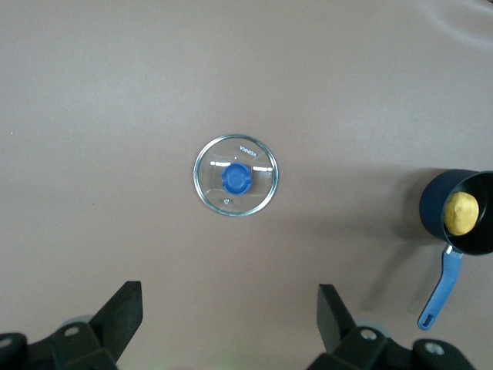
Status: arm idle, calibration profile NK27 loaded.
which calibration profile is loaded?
Calibration profile NK27 is loaded.
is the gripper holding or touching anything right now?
No, the gripper is empty and isn't touching any object.
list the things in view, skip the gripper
glass lid, blue pot, yellow object, table
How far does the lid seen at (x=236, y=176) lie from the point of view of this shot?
approximately 22.4 inches
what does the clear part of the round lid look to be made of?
It looks like glass.
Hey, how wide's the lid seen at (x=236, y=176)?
approximately 6.8 inches
